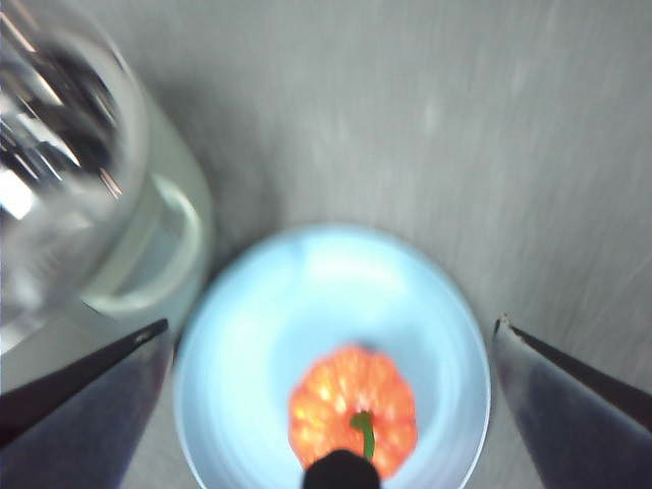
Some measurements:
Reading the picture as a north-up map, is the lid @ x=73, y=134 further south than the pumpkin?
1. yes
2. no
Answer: 2. no
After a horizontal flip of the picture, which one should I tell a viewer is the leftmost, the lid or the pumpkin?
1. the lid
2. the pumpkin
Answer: 2. the pumpkin
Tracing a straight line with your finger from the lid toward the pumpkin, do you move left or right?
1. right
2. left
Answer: 1. right
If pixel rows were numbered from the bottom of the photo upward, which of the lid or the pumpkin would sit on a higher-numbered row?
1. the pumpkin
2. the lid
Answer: 2. the lid
